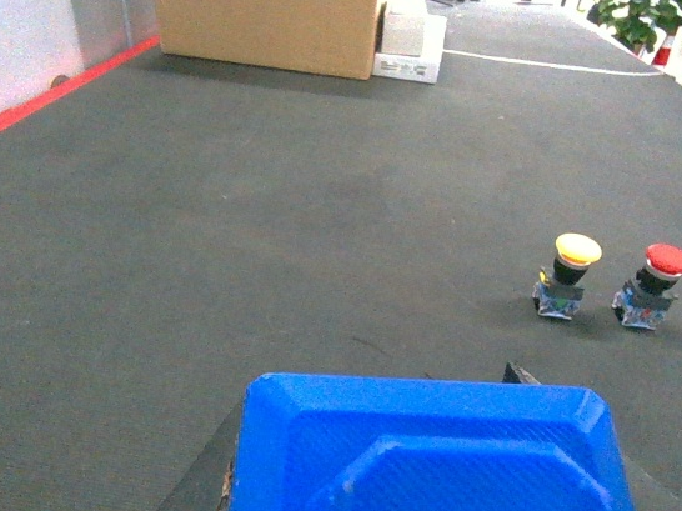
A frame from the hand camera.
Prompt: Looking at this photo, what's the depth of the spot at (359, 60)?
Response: Around 105.0 cm.

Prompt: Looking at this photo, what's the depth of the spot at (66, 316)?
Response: Around 44.1 cm.

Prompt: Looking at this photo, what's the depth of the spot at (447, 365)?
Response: Around 42.6 cm.

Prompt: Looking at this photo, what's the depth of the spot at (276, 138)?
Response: Around 80.0 cm.

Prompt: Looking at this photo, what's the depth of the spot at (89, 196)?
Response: Around 61.1 cm.

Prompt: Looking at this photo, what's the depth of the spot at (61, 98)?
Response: Around 86.8 cm.

